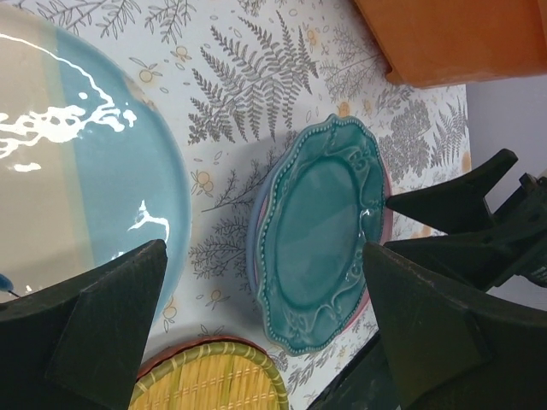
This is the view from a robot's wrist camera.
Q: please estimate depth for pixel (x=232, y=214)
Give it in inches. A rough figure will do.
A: 11 inches
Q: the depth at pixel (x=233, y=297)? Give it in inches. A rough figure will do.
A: 11 inches
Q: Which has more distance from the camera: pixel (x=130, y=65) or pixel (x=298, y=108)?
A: pixel (x=298, y=108)
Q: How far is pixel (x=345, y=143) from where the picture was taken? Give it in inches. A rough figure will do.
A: 11 inches
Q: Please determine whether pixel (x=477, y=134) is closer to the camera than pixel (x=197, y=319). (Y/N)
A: N
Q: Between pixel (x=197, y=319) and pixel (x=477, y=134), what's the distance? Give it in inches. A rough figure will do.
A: 24 inches
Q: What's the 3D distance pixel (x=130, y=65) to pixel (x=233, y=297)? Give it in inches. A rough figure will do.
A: 7 inches
